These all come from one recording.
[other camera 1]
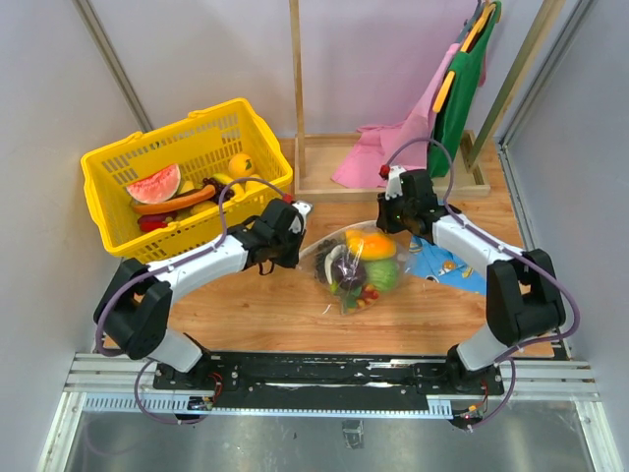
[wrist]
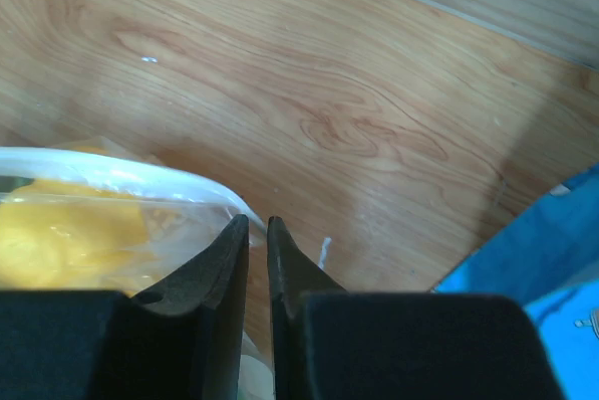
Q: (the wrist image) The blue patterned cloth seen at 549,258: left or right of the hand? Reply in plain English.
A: Measured against the claw, the blue patterned cloth seen at 549,258 lies right.
